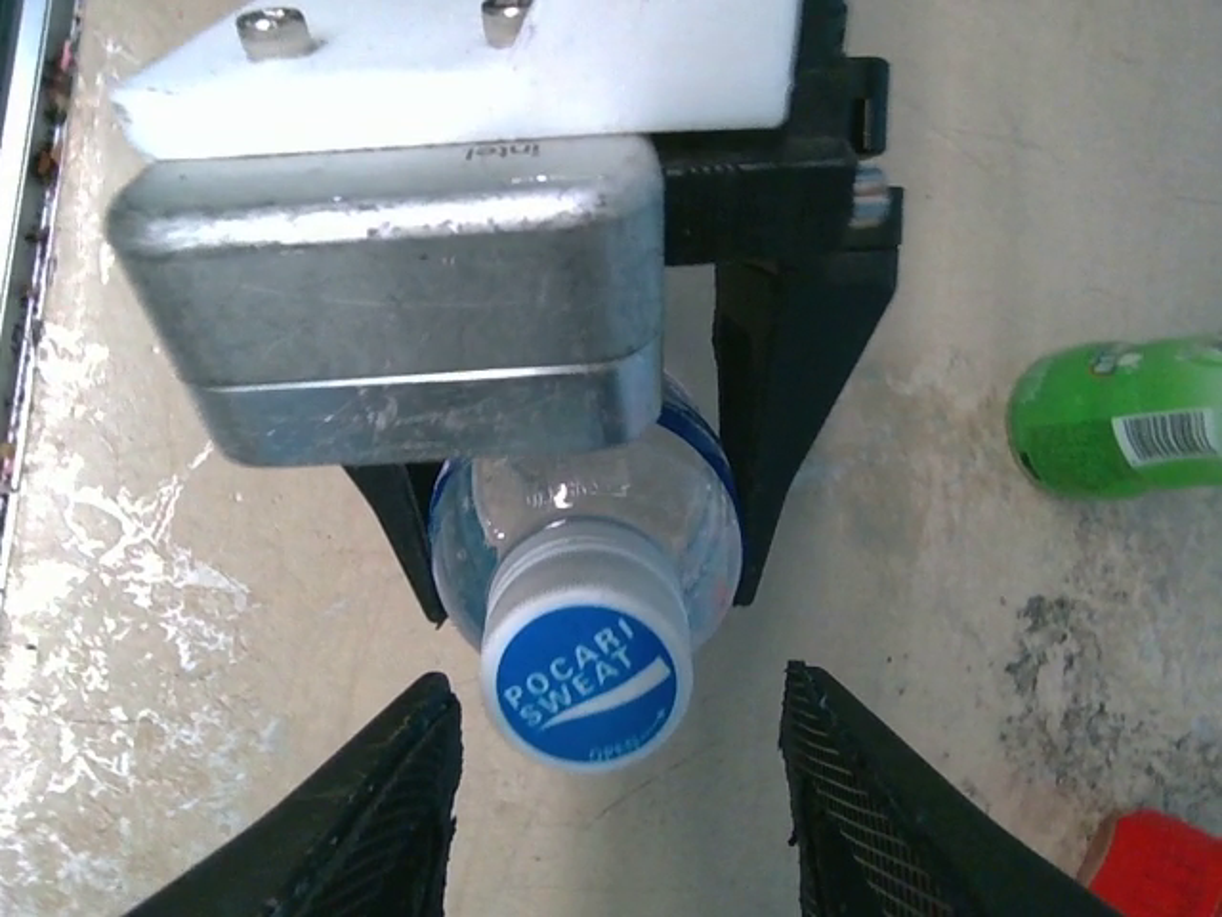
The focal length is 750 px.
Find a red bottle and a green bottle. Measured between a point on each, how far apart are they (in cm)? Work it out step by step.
Red bottle: at (1154, 860), depth ≈ 31.1 cm
Green bottle: at (1117, 411), depth ≈ 28.1 cm
Difference in the image plane ≈ 19.0 cm
Depth difference = 31.1 - 28.1 = 3.0 cm
Distance = √(difference in the image plane² + depth difference²) = √(19.0² + 3.0²) = 19.2 cm
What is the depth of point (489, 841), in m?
0.25
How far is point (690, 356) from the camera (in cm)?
27.8
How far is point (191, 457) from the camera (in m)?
0.22
